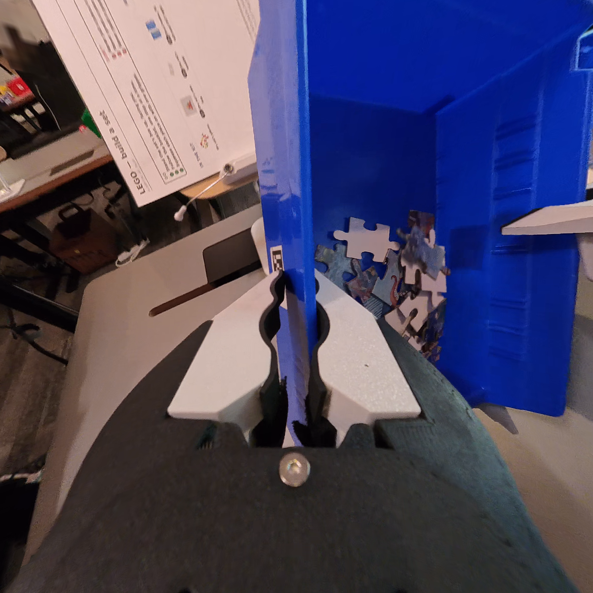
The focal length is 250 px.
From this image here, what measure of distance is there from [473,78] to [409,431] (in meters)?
0.264

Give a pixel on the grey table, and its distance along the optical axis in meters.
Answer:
(128, 321), 0.447 meters

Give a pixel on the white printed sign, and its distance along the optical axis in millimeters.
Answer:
(154, 96), 284 millimeters

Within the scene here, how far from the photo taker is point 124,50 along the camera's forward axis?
27.5 cm

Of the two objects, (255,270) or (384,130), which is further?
(255,270)

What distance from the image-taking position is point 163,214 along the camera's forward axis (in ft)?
7.005

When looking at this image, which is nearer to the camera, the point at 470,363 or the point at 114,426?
the point at 114,426

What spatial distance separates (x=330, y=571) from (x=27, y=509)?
58.1 cm

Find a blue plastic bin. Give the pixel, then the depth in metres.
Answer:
(369,160), 0.208 metres

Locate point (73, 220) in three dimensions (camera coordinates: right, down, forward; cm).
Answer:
(-168.5, -57.5, 187.9)

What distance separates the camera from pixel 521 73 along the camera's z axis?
178 mm

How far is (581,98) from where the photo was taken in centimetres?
15.6

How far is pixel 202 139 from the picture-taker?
294mm

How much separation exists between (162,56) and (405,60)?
0.269m

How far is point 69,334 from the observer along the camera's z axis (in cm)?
161.2

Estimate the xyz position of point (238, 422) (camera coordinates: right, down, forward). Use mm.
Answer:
(-15, 34, 67)

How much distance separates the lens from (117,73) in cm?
27.9

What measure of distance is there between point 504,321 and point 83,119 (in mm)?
1997

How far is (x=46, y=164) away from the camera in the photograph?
4.636ft

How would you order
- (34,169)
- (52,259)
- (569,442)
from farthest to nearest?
(52,259) → (34,169) → (569,442)
